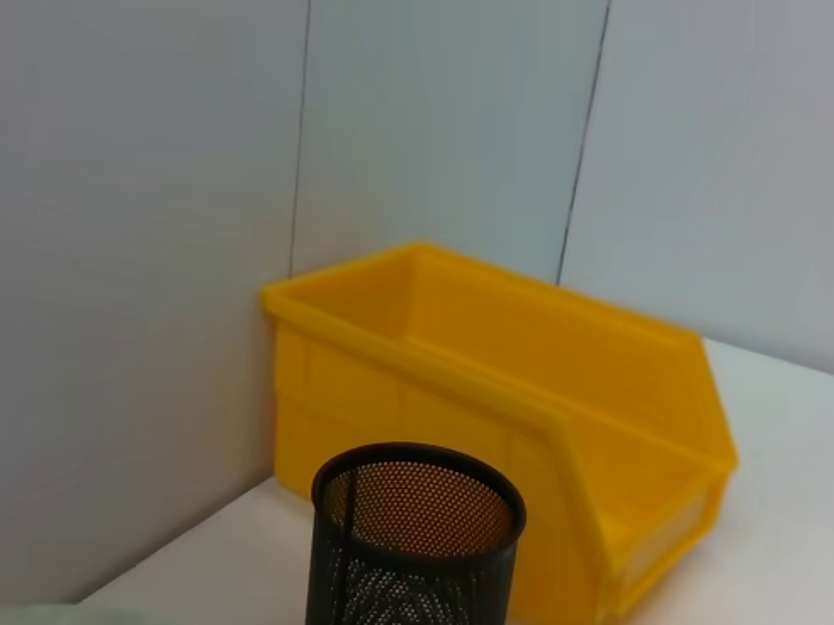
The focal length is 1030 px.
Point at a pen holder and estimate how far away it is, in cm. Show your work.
Location: (413, 585)
Opposite edges: (310, 570), (510, 582)
Apparent span = √((510 − 310)² + (582 − 570)²) = 200 px
True span ≈ 7.5 cm
Depth = focal length × true span / apparent span = 1030 × 7.5 / 200 = 38.6 cm
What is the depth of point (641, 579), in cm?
48.1
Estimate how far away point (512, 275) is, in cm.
60.2
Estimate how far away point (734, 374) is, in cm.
80.6
